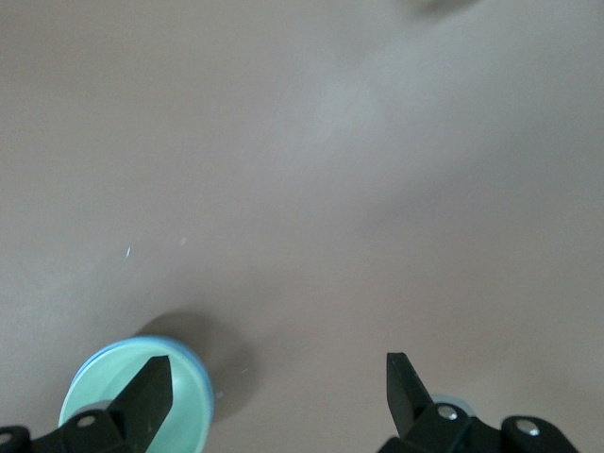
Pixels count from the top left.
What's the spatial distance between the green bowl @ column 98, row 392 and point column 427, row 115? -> A straight line from the green bowl @ column 98, row 392 to point column 427, row 115 would be 17.3in long.
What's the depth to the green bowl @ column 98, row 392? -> The distance from the camera to the green bowl @ column 98, row 392 is 13.3in.
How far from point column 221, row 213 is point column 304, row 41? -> Between point column 304, row 41 and point column 221, row 213, the distance is 8.1in.
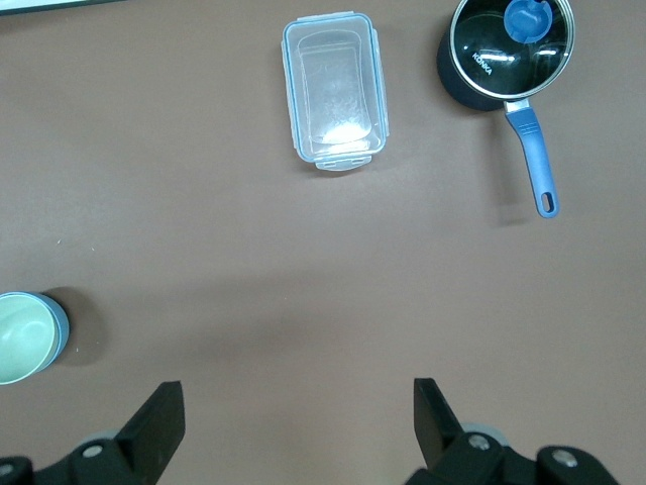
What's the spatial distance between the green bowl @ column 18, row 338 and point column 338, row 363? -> A straight line from the green bowl @ column 18, row 338 to point column 338, row 363 would be 20.8in long.
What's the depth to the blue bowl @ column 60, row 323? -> The distance from the camera to the blue bowl @ column 60, row 323 is 24.2in.
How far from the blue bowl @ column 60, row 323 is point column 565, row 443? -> Between point column 565, row 443 and the blue bowl @ column 60, row 323, the distance is 33.8in.
